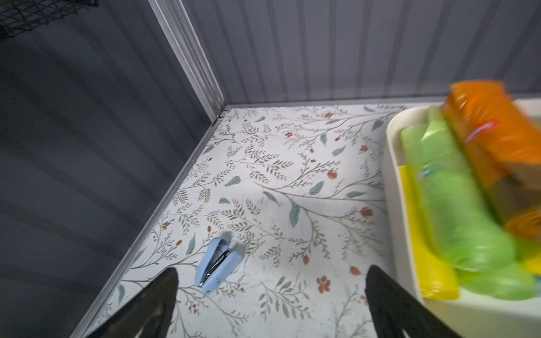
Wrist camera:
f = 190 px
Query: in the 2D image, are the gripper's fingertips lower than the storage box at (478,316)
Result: no
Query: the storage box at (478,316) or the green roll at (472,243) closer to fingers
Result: the green roll
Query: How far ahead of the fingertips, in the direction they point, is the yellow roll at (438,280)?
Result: around 44 millimeters
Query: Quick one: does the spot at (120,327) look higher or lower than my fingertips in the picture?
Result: lower
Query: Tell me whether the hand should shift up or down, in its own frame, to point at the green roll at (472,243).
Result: down
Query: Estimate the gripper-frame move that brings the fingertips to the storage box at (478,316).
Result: right: 193 millimeters, down: 105 millimeters, forward: 36 millimeters
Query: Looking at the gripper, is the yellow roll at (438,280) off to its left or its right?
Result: right
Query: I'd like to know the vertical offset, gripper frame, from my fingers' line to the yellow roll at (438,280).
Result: down: 68 millimeters
